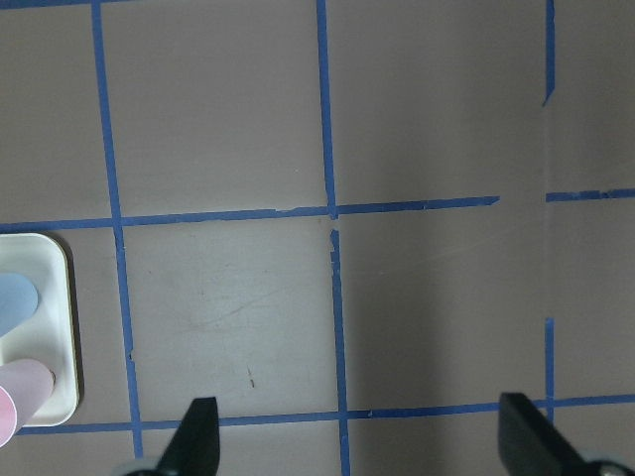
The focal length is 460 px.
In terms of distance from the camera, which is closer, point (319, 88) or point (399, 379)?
point (319, 88)

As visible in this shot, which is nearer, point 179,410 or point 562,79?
point 562,79

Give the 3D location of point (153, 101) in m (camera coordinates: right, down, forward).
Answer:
(-0.181, -0.150, 0.497)

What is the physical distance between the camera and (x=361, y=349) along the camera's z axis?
528mm

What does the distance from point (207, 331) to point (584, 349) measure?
1.423 ft

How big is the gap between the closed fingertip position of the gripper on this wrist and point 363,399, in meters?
0.397

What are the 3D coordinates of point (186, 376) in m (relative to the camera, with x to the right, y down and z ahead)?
(-0.155, 0.158, 0.531)

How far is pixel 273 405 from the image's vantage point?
535 millimetres

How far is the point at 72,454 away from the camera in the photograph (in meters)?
0.540

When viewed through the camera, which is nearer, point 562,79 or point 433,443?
point 562,79

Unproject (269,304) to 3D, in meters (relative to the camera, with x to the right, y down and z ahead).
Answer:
(-0.058, 0.074, 0.522)

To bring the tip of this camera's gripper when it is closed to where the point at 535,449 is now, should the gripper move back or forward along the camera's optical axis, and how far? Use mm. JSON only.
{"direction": "back", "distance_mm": 40}

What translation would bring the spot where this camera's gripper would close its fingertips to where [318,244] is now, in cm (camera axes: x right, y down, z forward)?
(-1.4, -5.2, 35.5)

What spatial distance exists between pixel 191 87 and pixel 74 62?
5.04 inches

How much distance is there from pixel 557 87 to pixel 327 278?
324 mm

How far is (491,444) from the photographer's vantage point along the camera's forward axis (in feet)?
1.774

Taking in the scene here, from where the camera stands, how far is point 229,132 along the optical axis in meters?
0.501

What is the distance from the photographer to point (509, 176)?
50.8cm

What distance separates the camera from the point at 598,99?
0.499 meters

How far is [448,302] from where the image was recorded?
0.522m

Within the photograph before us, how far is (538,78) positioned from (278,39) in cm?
28.3

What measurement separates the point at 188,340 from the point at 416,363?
0.263 meters

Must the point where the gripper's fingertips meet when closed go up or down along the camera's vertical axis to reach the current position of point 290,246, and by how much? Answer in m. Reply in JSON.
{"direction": "up", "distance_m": 0.050}

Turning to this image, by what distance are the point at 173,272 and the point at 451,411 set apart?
1.177ft

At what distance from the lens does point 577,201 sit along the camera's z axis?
511 millimetres
